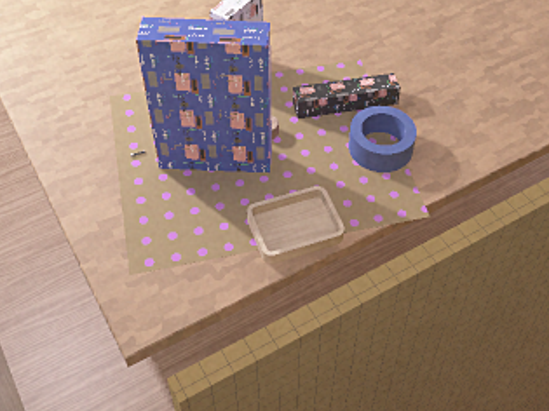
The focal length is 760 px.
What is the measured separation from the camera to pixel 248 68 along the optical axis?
43.06 inches

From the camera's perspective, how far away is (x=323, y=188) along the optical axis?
1.228 metres

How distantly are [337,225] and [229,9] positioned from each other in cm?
41.6

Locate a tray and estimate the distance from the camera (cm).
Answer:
(295,225), 121.0 cm

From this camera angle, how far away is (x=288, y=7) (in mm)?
1553

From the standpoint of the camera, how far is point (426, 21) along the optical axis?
152.5 cm

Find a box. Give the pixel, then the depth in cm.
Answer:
(208, 93), 113.8 cm

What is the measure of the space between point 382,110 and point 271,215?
27.6 cm

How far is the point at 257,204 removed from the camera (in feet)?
3.970

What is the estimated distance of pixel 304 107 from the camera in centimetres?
133.4

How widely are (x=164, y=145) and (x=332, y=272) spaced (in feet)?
2.758

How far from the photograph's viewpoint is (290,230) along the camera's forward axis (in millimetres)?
1204

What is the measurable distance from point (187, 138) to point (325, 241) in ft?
0.908

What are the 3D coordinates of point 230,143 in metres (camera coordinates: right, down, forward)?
(-0.070, -0.100, 1.226)

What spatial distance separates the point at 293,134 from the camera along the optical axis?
4.373 ft

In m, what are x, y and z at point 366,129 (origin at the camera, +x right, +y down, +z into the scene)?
(0.162, -0.133, 1.320)
